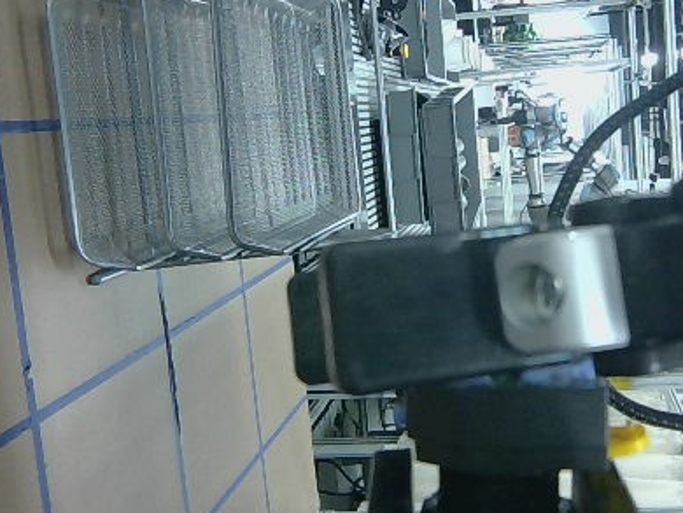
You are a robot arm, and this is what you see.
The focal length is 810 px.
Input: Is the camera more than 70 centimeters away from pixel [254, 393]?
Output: yes
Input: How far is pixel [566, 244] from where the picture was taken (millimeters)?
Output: 116 millimeters
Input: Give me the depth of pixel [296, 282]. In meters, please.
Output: 0.146 meters
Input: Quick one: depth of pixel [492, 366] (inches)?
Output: 4.8 inches
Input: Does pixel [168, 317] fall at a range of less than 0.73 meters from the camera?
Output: no
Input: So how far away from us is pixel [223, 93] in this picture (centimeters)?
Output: 69.6 centimeters
